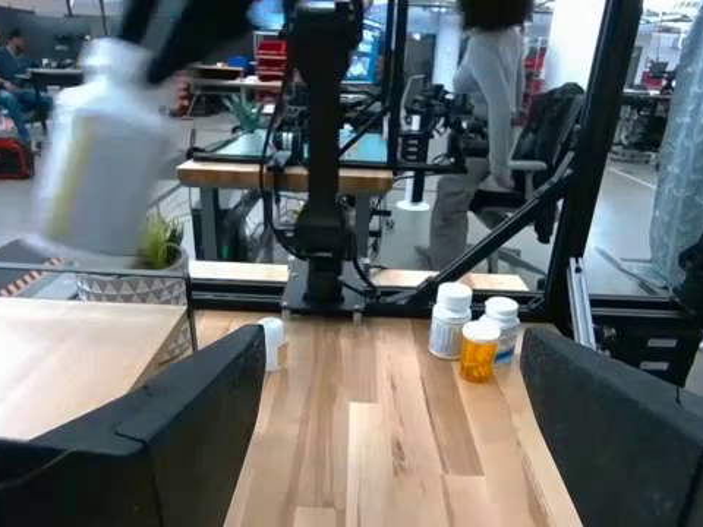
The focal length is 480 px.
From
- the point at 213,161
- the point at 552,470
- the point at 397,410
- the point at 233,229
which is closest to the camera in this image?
the point at 552,470

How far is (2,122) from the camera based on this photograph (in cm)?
482.7

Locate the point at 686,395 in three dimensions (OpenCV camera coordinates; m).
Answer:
(0.052, 0.020, 0.071)

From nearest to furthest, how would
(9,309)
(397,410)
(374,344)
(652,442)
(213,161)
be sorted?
(652,442)
(9,309)
(397,410)
(374,344)
(213,161)

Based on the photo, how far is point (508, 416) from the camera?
54.0cm

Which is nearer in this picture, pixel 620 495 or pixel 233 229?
pixel 620 495

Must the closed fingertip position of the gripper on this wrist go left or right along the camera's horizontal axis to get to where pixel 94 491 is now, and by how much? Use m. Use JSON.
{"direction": "left", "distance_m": 0.038}

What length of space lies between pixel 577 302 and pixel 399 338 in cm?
26.7

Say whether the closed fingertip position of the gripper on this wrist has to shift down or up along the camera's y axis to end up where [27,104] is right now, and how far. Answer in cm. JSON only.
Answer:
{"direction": "up", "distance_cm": 162.8}

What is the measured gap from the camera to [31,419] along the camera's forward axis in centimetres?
31.0

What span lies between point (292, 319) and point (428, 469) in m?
0.335

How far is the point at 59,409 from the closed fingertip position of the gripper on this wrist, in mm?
305

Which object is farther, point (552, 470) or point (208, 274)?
point (208, 274)

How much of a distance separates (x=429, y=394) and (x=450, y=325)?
0.099 m

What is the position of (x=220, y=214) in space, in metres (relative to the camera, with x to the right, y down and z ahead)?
(-0.520, -0.195, 1.899)

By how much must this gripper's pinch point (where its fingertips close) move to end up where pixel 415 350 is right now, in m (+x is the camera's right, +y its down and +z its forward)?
(0.077, 0.102, 0.554)

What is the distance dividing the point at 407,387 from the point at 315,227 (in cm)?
26.2

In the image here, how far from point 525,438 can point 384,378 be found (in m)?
0.178

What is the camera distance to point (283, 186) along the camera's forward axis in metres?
1.762

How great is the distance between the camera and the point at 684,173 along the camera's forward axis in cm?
279.3

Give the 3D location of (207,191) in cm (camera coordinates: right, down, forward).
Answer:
(-54.7, -27.6, 181.6)

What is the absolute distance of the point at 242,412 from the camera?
8.9cm

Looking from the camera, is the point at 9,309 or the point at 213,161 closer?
the point at 9,309

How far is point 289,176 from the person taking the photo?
173.9 cm

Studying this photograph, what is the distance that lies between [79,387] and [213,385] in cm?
32.2

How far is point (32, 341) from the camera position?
38.2 cm

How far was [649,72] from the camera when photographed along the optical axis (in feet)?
14.401
